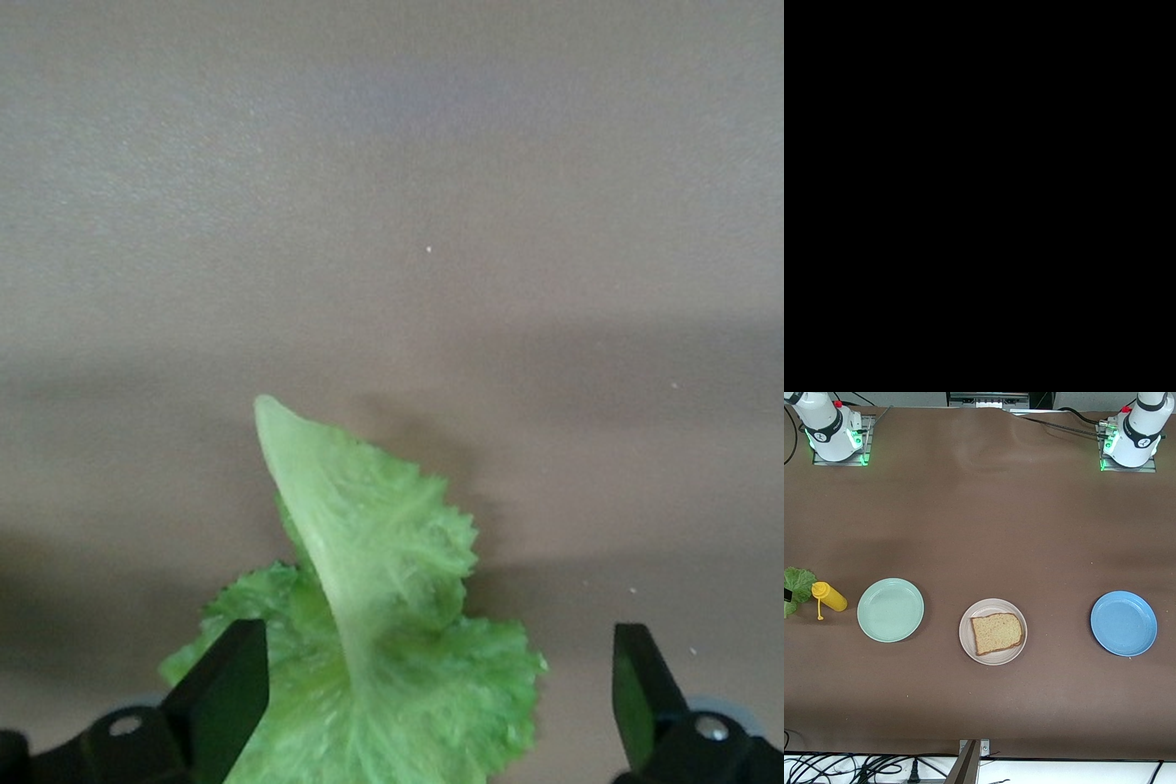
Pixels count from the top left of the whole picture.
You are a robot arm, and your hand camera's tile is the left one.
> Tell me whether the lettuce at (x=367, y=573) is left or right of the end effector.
Left for the lettuce at (x=367, y=573).
